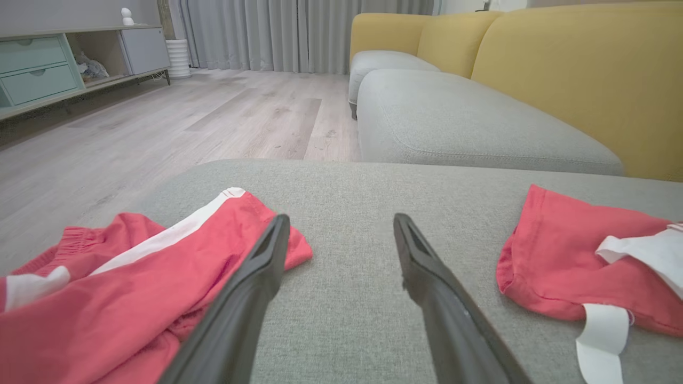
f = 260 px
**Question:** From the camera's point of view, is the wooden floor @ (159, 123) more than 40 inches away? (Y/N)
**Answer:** Y.

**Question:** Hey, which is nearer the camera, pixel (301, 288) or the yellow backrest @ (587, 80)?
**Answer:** Pixel (301, 288).

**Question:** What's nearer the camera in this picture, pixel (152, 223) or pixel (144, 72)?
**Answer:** Pixel (152, 223).

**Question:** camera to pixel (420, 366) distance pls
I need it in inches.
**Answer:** 6.0 inches.

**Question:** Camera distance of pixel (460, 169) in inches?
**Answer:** 15.4 inches.

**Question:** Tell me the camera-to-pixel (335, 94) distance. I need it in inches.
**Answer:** 94.5 inches.

